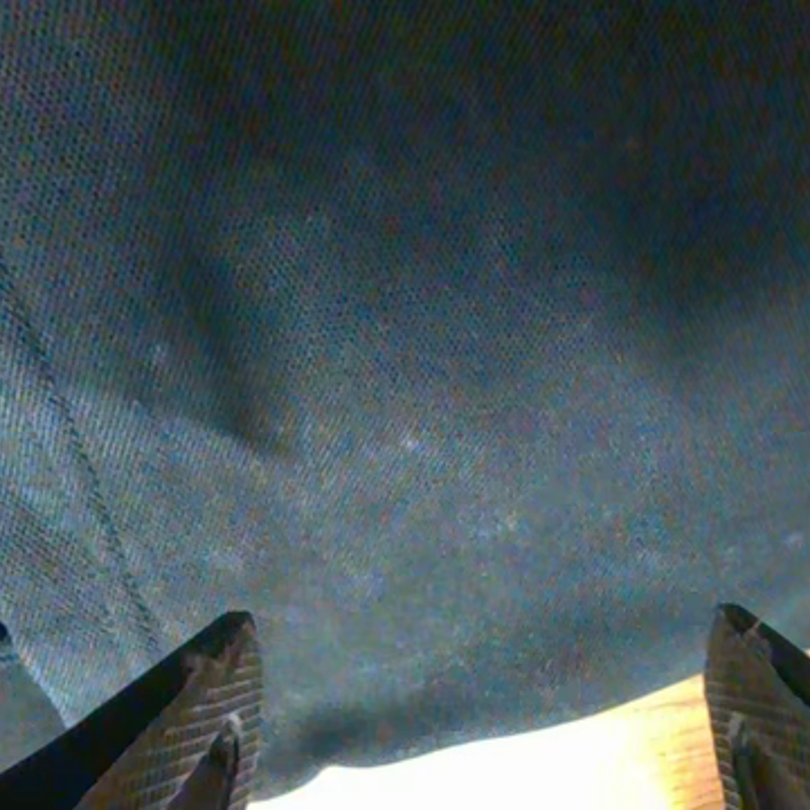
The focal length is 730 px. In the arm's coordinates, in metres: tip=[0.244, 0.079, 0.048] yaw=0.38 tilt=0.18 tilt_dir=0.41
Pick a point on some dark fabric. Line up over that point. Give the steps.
Dark fabric: pixel (439, 338)
Spot straight below the gripper: (432, 470)
Gap right in the image ≈ 0.002 m
Gap up in the image ≈ 0.027 m
Image right, in the arm's axes = (cos(yaw), sin(yaw)) = (cos(0.38), sin(0.38)) = (0.929, 0.371)
Image up, in the arm's axes = (-sin(yaw), cos(yaw)) = (-0.371, 0.929)
Move = gap right × image right + gap up × image up = 0.002 × (0.929, 0.371) + 0.027 × (-0.371, 0.929) = (-0.008, 0.026) m
Goal = tip + move = (0.244, 0.079) + (-0.008, 0.026) = (0.236, 0.105) m
Length of the move = √((-0.008)² + 0.026²) = 0.027 m
Lined up already (within 0.02 m)? 0.027 ≥ 0.02, so no
